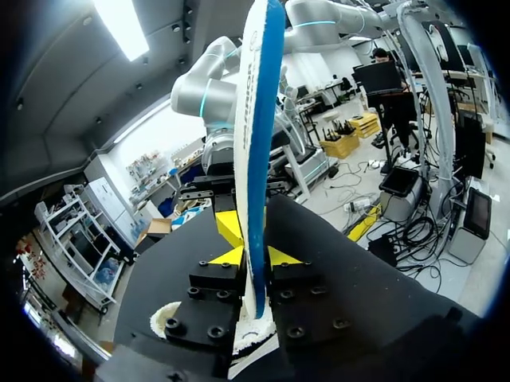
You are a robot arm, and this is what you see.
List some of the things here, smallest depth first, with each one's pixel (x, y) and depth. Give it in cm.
1. cardboard box: [158, 228]; 127.1 cm
2. yellow crate: [343, 147]; 191.9 cm
3. yellow crate: [368, 125]; 204.0 cm
4. white stool: [330, 116]; 248.9 cm
5. white cabinet: [148, 212]; 299.2 cm

